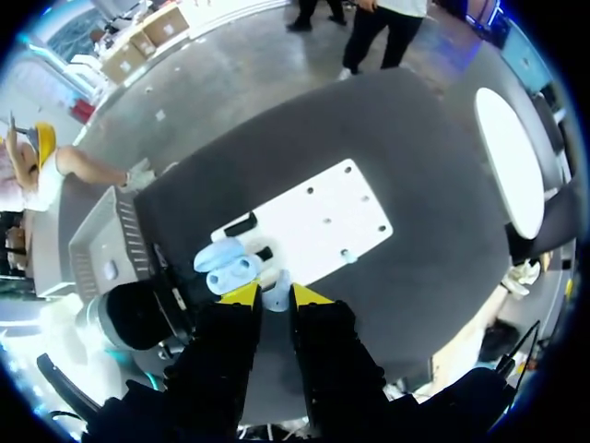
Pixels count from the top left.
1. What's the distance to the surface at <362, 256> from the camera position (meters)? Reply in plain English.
The camera sees the surface at <362, 256> at a depth of 0.314 meters.
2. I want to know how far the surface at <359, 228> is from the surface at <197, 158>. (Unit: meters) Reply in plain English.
The surface at <359, 228> and the surface at <197, 158> are 0.351 meters apart.
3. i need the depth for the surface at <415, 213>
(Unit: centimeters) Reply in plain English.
In this image, the depth of the surface at <415, 213> is roughly 31.2 centimeters.
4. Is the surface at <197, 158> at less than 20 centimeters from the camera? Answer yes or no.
No.
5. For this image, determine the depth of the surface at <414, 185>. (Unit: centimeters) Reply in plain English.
Looking through the camera, the surface at <414, 185> is about 31.9 centimeters away.
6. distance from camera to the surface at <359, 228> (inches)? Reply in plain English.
The camera is separated from the surface at <359, 228> by 12.4 inches.
